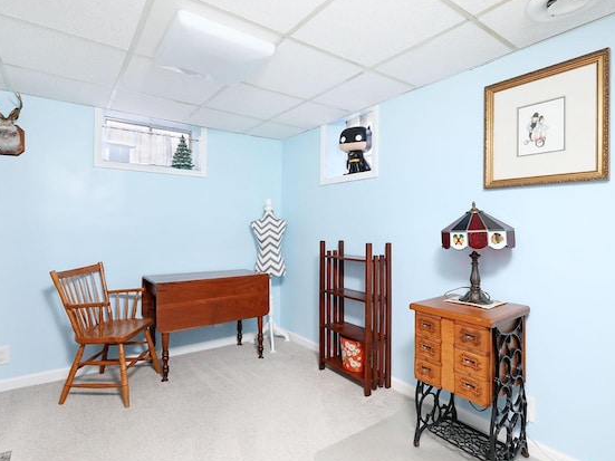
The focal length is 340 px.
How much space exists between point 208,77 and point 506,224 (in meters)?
1.89

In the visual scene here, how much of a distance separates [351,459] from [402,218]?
60.7 inches

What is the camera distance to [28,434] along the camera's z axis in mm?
1862

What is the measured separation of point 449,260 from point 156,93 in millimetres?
2319

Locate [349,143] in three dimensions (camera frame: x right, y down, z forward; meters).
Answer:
(0.35, -0.72, 2.84)

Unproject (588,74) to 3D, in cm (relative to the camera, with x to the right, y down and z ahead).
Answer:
(131, -73, 164)

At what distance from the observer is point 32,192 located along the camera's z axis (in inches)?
97.3

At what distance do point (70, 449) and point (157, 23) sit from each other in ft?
7.22

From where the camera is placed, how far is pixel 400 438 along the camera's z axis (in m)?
1.92

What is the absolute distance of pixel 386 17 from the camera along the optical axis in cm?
159

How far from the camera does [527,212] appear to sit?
1864 mm

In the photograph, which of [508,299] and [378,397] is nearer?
[508,299]

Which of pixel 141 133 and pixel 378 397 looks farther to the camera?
pixel 141 133

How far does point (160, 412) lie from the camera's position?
6.95 feet

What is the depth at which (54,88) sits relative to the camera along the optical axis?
7.62 ft

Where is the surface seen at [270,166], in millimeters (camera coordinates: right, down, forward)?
(-407, -697, 3731)

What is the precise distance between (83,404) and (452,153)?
289cm

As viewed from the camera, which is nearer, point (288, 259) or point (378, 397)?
point (378, 397)

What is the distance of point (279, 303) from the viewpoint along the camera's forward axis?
3757mm

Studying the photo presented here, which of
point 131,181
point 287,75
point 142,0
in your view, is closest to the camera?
point 142,0

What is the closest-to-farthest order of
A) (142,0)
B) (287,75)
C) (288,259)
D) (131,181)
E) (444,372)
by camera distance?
1. (142,0)
2. (444,372)
3. (287,75)
4. (131,181)
5. (288,259)

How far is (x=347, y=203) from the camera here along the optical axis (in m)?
2.97

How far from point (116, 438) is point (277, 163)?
9.16 feet
